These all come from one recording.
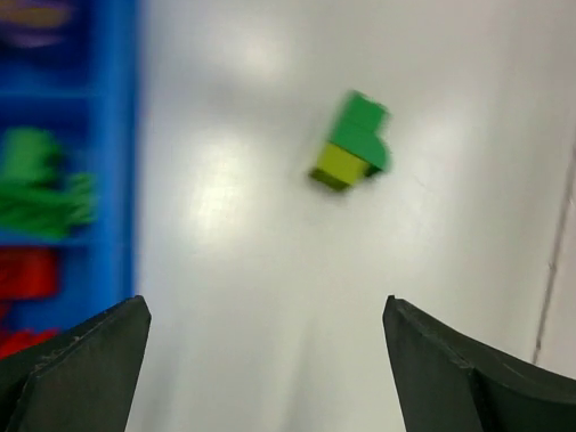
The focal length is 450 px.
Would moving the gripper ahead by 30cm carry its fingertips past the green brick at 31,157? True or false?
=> true
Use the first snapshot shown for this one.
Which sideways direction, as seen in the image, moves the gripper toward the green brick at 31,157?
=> left
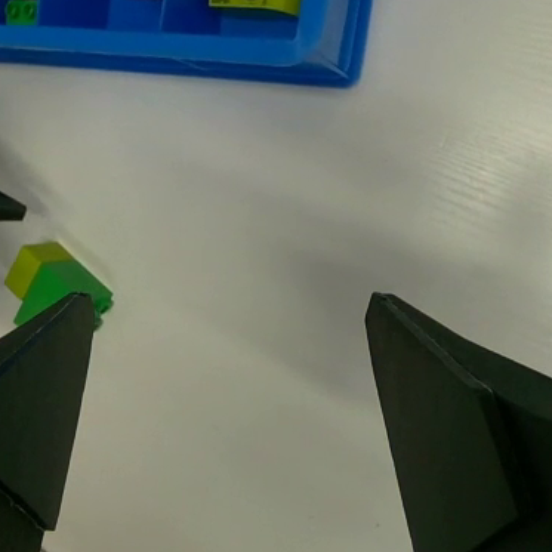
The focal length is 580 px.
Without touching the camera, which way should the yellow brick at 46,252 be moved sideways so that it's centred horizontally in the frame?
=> right
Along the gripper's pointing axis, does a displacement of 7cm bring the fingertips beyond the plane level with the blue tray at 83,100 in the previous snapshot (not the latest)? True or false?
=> false
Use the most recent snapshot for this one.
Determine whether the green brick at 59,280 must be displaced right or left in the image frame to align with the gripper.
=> right
